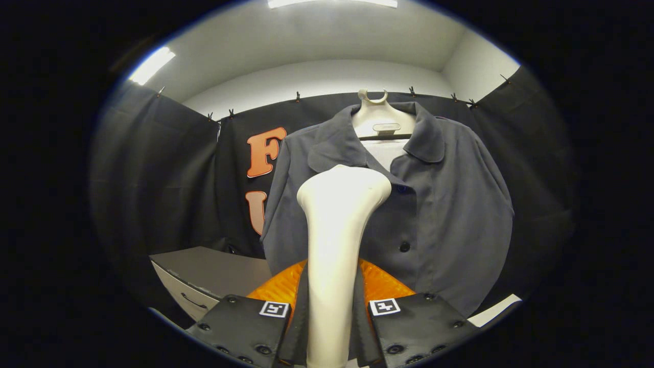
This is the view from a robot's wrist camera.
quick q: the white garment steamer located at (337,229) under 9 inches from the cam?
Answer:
Yes.
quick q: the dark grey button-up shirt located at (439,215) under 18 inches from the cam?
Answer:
Yes.
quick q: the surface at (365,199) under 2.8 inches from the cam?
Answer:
No.
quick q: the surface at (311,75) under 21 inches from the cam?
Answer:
No.
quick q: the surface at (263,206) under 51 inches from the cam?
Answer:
Yes.
